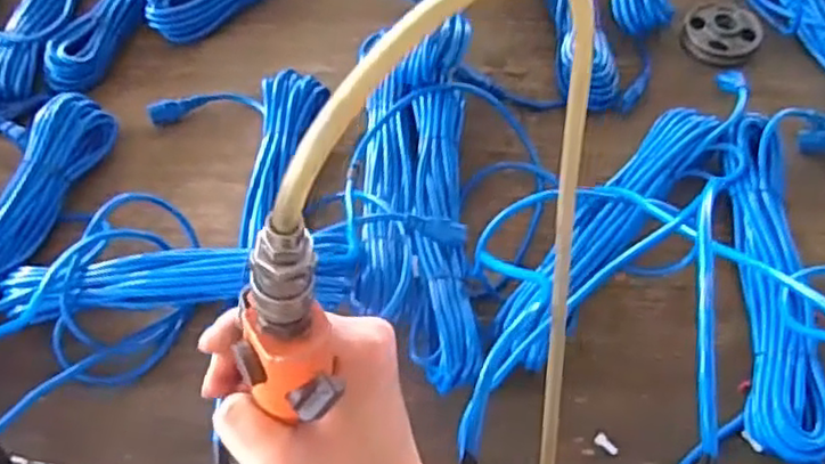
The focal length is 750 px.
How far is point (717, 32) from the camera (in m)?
0.894
